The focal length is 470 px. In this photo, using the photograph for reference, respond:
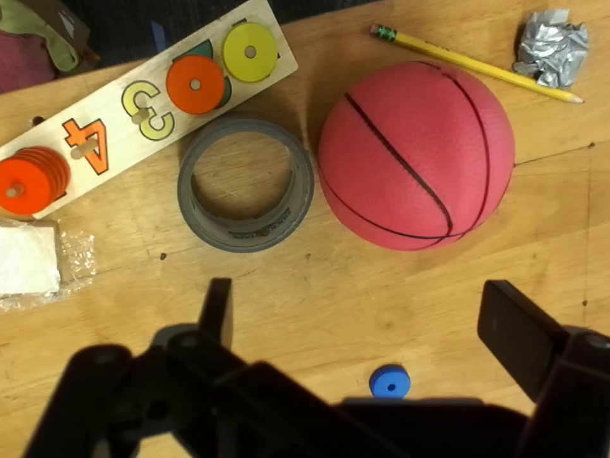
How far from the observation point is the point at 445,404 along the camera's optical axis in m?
0.10

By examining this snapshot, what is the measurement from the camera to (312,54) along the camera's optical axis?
1.088 feet

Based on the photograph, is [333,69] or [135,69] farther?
[333,69]

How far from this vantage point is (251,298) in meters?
0.39

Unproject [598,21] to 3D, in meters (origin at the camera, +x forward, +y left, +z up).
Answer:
(0.365, -0.217, 0.154)

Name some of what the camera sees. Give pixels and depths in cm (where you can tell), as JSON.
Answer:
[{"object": "blue disc", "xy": [391, 381], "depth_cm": 44.2}, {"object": "number peg board", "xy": [119, 149], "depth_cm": 32.0}, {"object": "grey tape roll", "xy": [268, 229], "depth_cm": 33.8}, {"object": "pencil", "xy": [452, 58]}]

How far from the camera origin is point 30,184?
0.900 ft

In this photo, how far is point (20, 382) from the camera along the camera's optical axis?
1.241 ft

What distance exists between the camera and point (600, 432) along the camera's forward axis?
0.261 feet

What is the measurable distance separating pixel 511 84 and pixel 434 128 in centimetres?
15.7

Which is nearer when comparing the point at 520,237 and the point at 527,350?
the point at 527,350

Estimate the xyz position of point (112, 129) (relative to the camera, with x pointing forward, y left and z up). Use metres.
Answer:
(0.314, 0.133, 0.069)

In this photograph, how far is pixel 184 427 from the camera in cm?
11.3

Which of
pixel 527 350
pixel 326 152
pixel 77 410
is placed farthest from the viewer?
pixel 326 152

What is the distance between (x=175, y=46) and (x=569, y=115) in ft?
1.01

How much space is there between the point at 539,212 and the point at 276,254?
0.23 m

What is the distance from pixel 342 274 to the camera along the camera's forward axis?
401 mm

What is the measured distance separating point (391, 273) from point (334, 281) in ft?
0.17
